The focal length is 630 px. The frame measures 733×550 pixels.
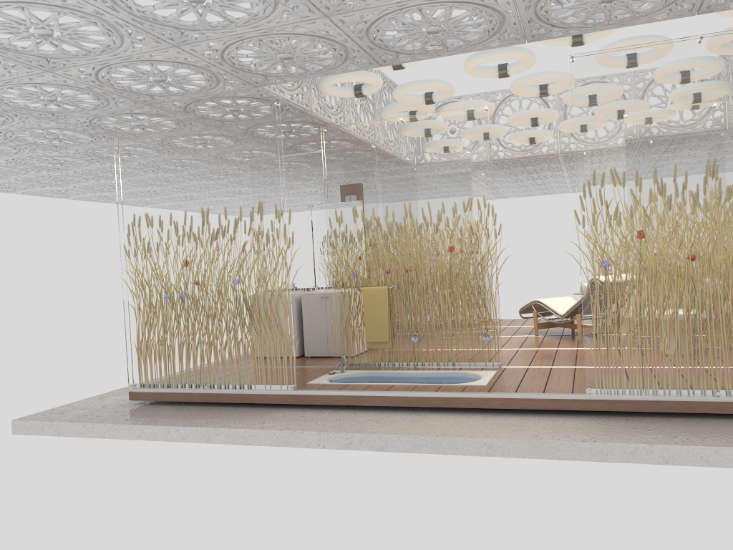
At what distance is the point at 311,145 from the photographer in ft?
28.9

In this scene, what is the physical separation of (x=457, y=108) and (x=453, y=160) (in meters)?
1.95

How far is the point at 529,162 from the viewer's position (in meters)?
11.5

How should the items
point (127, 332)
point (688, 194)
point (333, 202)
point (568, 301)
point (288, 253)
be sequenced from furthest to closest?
point (568, 301) → point (333, 202) → point (127, 332) → point (288, 253) → point (688, 194)

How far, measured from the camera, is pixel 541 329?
935 cm

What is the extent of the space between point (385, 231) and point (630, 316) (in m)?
2.73

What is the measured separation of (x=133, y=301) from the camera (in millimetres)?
6247

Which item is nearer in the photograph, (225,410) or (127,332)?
(225,410)

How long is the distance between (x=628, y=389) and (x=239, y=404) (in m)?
3.47

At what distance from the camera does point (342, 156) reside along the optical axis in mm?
6808

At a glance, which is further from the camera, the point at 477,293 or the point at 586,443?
the point at 477,293

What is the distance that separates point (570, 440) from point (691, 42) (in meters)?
2.96

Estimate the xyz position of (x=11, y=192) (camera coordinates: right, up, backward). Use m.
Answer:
(-6.53, 1.52, -11.66)

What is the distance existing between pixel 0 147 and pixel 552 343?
23.9 feet

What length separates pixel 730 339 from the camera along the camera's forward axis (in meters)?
4.54

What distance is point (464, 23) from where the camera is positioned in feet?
15.0

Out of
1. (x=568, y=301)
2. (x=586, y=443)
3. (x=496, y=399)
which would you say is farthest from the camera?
(x=568, y=301)

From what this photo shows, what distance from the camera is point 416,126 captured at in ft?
21.4

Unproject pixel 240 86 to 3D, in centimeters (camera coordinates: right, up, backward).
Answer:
(-115, 172, -581)

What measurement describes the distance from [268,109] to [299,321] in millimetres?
3015

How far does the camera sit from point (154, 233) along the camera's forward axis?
20.1 ft

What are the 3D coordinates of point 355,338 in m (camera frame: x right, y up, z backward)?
(-0.12, -0.68, -6.83)

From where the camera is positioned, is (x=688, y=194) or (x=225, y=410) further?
(x=225, y=410)
